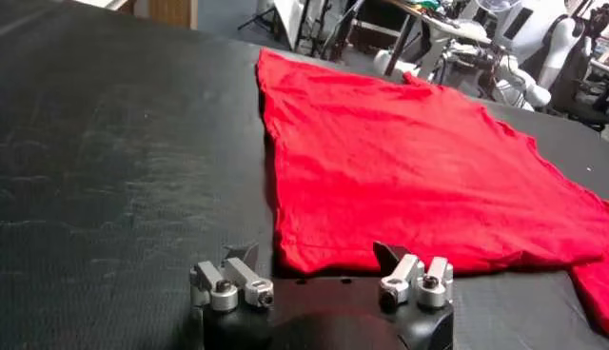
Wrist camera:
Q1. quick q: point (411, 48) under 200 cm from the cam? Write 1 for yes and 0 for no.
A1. 0

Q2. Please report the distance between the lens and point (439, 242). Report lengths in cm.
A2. 29.6 cm

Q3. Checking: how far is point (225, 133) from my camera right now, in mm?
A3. 345 mm

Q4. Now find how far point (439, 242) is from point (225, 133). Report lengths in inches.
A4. 9.7 in

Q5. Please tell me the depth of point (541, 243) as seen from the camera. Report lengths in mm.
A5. 338 mm

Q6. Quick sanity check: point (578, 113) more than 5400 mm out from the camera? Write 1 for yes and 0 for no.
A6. 0

